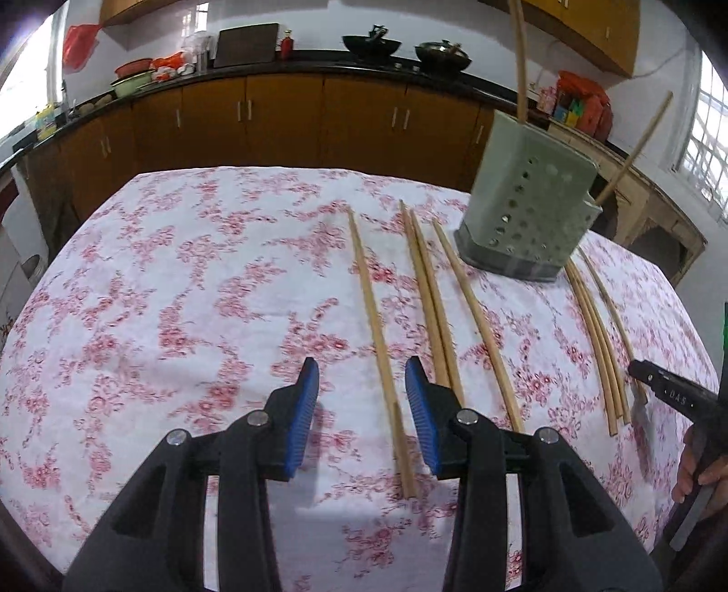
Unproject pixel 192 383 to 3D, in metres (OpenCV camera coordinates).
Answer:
(-0.106, 0.054, 0.144)

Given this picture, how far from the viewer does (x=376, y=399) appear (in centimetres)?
15.9

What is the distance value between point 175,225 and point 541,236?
0.37m

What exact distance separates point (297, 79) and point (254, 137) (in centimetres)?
37.2

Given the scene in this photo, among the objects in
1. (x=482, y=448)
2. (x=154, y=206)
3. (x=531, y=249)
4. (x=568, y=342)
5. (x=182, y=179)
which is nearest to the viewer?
(x=482, y=448)

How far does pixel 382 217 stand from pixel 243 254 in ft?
0.49

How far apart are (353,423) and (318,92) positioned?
136.2 centimetres

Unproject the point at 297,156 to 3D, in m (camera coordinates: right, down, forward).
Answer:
(-0.342, -0.714, 1.281)

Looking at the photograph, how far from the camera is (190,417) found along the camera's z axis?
0.13 metres

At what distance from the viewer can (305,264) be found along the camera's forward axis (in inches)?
8.99

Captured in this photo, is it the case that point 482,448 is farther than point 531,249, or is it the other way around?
point 531,249

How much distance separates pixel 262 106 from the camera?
1060mm

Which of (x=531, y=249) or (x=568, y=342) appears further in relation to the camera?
(x=531, y=249)

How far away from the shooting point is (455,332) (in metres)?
0.20

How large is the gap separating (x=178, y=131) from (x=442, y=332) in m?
1.66

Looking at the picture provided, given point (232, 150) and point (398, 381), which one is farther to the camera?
point (232, 150)

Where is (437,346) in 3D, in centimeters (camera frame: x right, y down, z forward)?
(5.1, 3.5, 18.8)

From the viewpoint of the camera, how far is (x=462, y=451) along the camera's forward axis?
66 mm

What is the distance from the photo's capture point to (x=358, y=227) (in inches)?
10.81

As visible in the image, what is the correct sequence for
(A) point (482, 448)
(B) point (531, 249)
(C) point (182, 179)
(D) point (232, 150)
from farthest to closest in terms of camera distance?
(D) point (232, 150), (C) point (182, 179), (B) point (531, 249), (A) point (482, 448)

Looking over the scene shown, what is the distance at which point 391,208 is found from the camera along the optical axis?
310 millimetres

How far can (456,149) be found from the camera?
1.24m

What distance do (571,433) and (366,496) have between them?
15.8 cm
